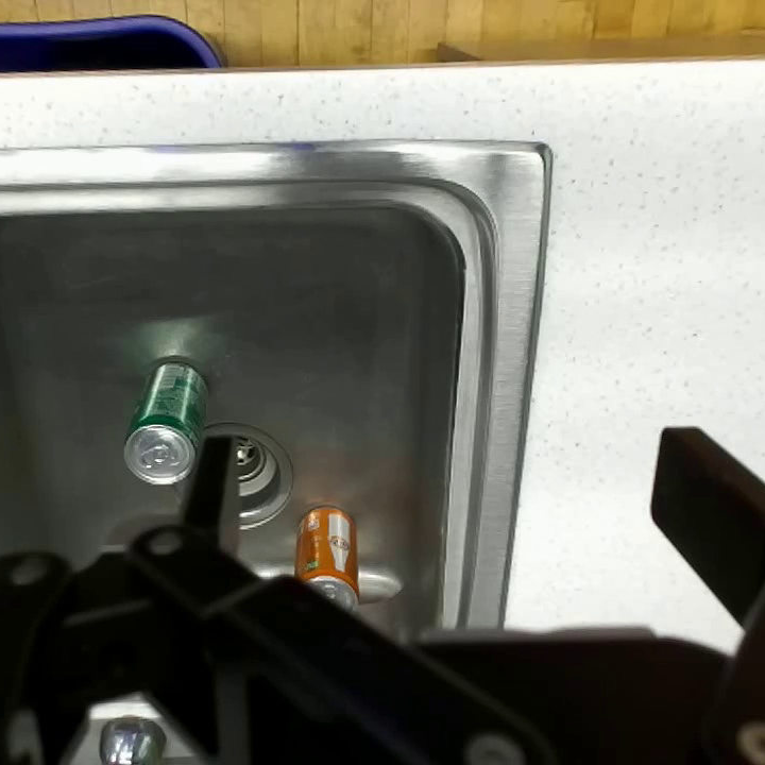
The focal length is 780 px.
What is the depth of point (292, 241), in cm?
59.7
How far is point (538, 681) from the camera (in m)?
0.090
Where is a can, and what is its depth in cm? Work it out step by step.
Position in the image: (168, 418)
Edges: (152, 482), (182, 364)
Apparent size = sqrt((182 - 152)^2 + (482 - 364)^2) = 122 px
True size: about 10.2 cm
Depth = focal length * true size / apparent size = 780 * 10.2 / 122 = 65.2 cm
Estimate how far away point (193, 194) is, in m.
0.488
